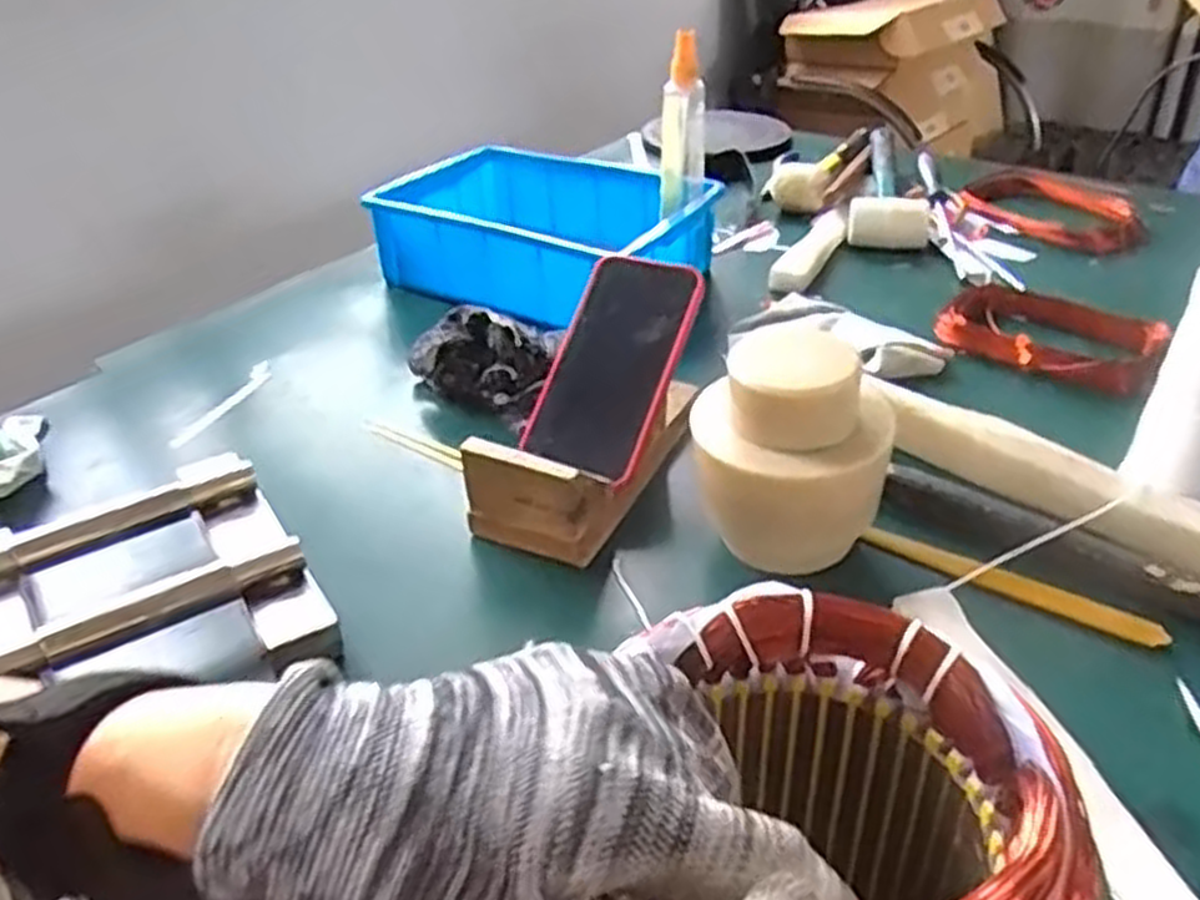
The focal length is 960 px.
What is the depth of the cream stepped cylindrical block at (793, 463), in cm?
54.0
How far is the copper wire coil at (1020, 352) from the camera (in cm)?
77.5
